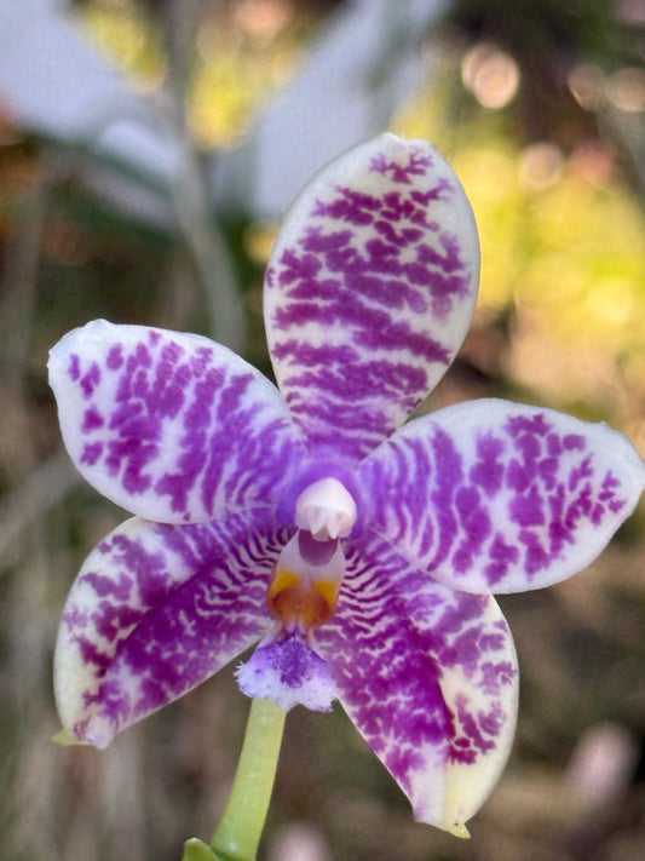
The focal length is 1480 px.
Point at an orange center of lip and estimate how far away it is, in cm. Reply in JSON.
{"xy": [301, 600], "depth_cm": 13.5}
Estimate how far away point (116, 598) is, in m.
0.132
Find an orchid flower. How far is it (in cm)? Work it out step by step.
Position in the image: (330, 497)
Edge pixels: (287, 705), (398, 138)
Apparent size = sqrt((398 - 287)^2 + (705 - 138)^2) = 578 px
Real size: about 5.2 cm
Depth = focal length * real size / apparent size = 1480 * 5.2 / 578 = 13.3 cm
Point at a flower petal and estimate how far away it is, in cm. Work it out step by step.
Position in the image: (369, 291)
Edge pixels: (330, 448), (408, 141)
Apparent size = sqrt((408 - 330)^2 + (448 - 141)^2) = 317 px
Real size: about 2.8 cm
Depth = focal length * real size / apparent size = 1480 * 2.8 / 317 = 13.1 cm
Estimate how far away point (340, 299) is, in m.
0.130
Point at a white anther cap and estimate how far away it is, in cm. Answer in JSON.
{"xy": [326, 510], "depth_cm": 13.1}
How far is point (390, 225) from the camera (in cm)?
12.6
